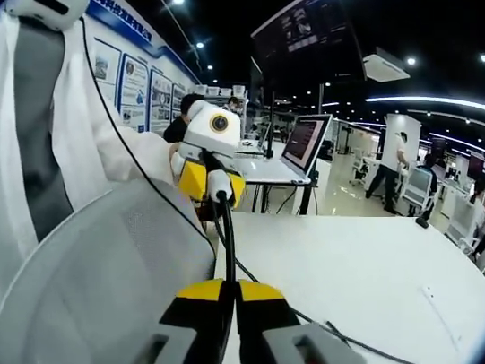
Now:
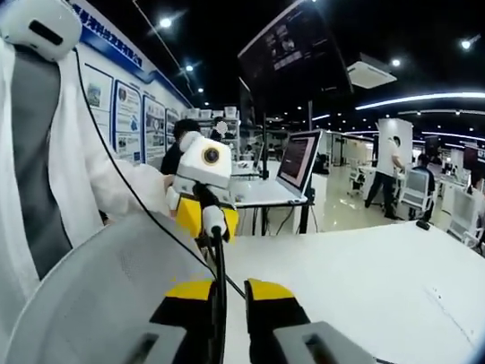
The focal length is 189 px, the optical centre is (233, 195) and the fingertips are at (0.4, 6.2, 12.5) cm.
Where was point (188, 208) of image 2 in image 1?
[193, 171]
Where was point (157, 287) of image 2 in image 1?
[158, 254]
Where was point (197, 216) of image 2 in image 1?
[202, 180]
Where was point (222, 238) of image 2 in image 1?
[228, 202]
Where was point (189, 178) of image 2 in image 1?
[195, 145]
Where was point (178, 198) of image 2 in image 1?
[183, 162]
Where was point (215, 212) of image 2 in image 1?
[221, 176]
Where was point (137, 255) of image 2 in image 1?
[138, 222]
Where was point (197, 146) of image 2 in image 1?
[206, 113]
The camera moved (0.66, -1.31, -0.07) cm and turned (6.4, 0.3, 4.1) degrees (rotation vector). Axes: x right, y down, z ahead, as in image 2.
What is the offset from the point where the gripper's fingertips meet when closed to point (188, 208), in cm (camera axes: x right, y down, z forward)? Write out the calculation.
In image 1: (193, 171)
Lens distortion: too large to triangulate
Depth by eye ≈ 18.8 cm
Right of the camera = (x - centre x) × depth / focal length = (188 - 233) × 18.8 / 189 = -4.5 cm
Down from the camera = (y - centre y) × depth / focal length = (208 - 195) × 18.8 / 189 = 1.3 cm
From the fingertips = (right, down, depth) - fingertips = (-4.5, 1.3, 18.8) - (0.4, 6.2, 12.5) = (-4.9, -4.9, 6.3) cm
Would the fingertips close on that exact spot? no
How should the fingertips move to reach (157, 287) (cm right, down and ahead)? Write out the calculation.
In image 1: (158, 254)
Lens distortion: too large to triangulate
Depth by eye ≈ 25.2 cm
Right of the camera ≈ -11.8 cm
Down from the camera ≈ 14.3 cm
From the fingertips = (right, down, depth) - fingertips = (-11.8, 14.3, 25.2) - (0.4, 6.2, 12.5) = (-12.2, 8.1, 12.7) cm
Would the fingertips close on that exact spot? no
